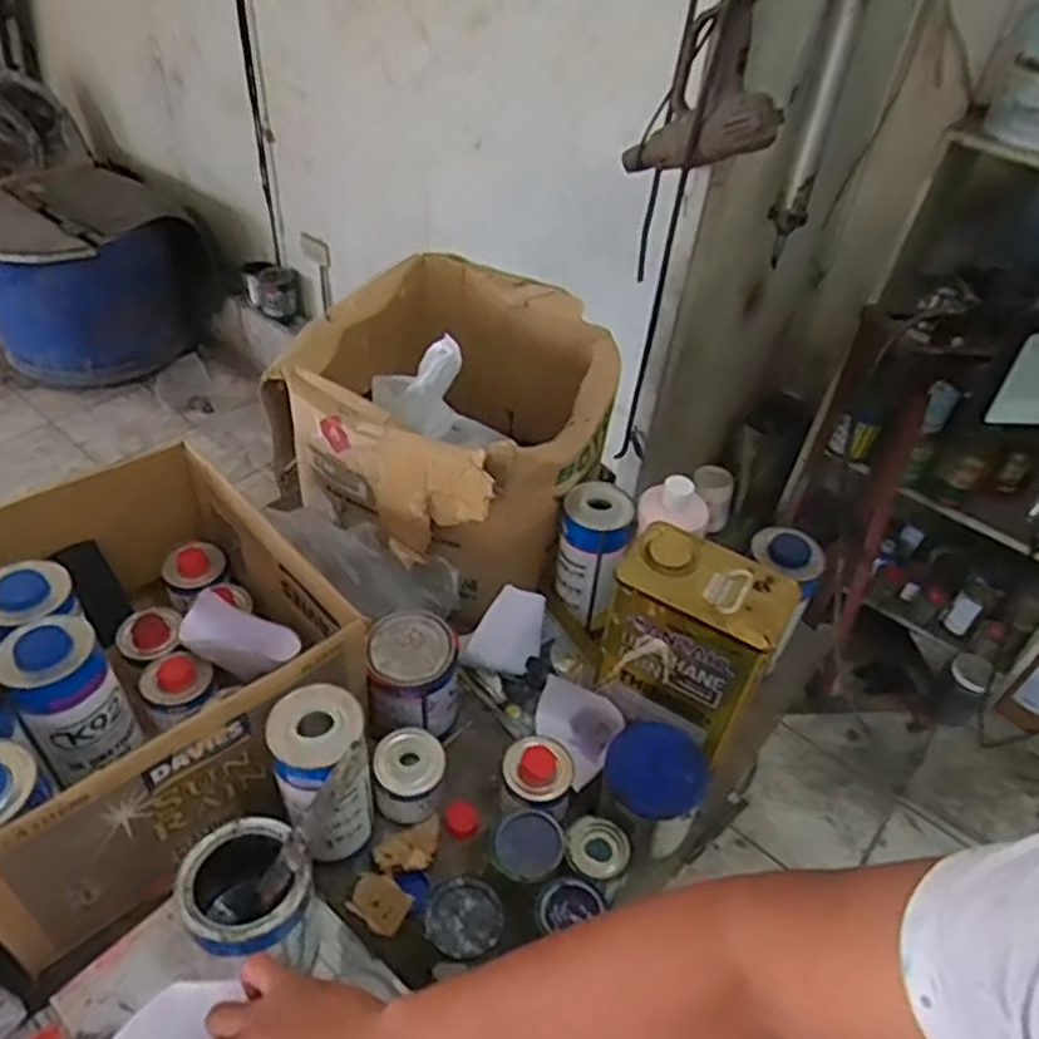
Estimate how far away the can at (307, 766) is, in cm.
72.6
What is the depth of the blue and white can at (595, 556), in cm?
96.5
